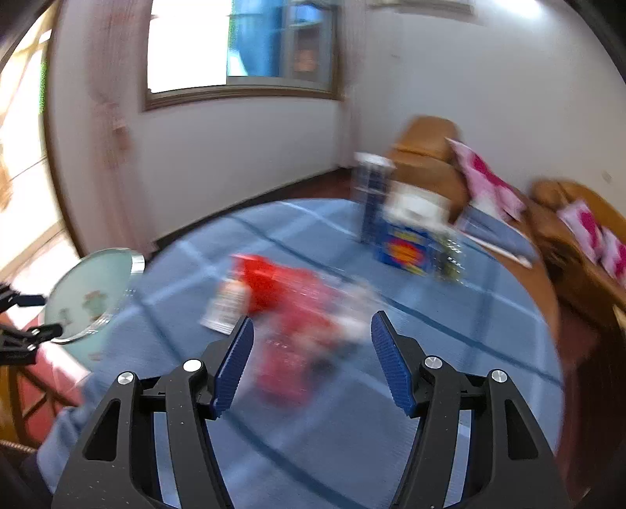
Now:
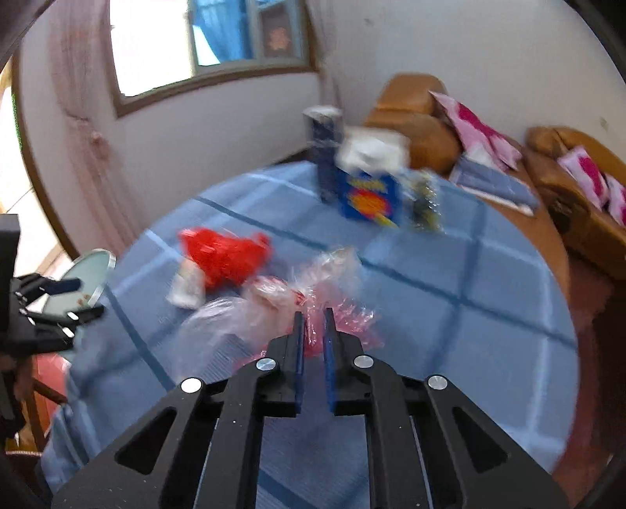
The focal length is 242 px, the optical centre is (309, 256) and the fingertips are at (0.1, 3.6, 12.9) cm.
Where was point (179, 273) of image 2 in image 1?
[220, 292]
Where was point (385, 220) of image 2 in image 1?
[415, 269]
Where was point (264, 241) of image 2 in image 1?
[314, 276]
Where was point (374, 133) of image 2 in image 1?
[417, 189]
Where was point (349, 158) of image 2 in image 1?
[396, 211]
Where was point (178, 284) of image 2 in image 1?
[216, 303]
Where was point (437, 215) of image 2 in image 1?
[457, 269]
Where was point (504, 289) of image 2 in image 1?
[508, 336]
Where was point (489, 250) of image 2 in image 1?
[498, 303]
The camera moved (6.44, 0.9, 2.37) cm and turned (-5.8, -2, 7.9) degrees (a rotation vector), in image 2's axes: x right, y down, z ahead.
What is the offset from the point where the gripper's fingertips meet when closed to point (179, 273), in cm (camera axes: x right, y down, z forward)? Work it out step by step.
In image 1: (220, 292)
Lens distortion: too large to triangulate
Depth ≈ 23.3 cm
Right of the camera ≈ -14.0 cm
Down from the camera ≈ 1.8 cm
Offset = (right, down, depth) - fingertips = (-14.0, 1.8, 23.3) - (0.1, 3.6, 12.9) = (-14.1, -1.8, 10.4) cm
Between the fingers? no
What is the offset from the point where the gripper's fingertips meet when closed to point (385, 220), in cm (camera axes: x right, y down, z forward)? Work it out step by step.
In image 1: (415, 269)
Lens distortion: too large to triangulate
Depth ≈ 28.7 cm
Right of the camera ≈ 9.3 cm
Down from the camera ≈ -4.5 cm
Offset = (right, down, depth) - fingertips = (9.3, -4.5, 28.7) - (0.1, 3.6, 12.9) = (9.2, -8.1, 15.8) cm
Between the fingers? no
